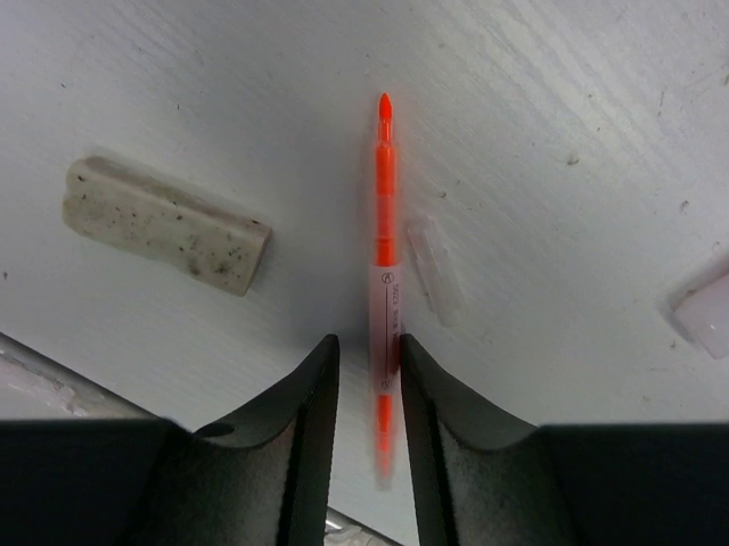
Operator: Estimate the camera's range to the thin orange pen at 385,193.
[a] 231 millimeters [b] 125 millimeters
Robot: b
Operator: Is it the case that the surface at 328,217 lies farther from the camera than the surface at 326,429?
[a] Yes [b] No
Robot: a
Operator: What distance separates the grey block eraser at 165,225 from the thin orange pen at 385,193?
[a] 61 millimeters [b] 39 millimeters
Robot: a
Operator: Estimate depth: the grey block eraser at 165,225.
[a] 75 millimeters [b] 122 millimeters
Robot: b
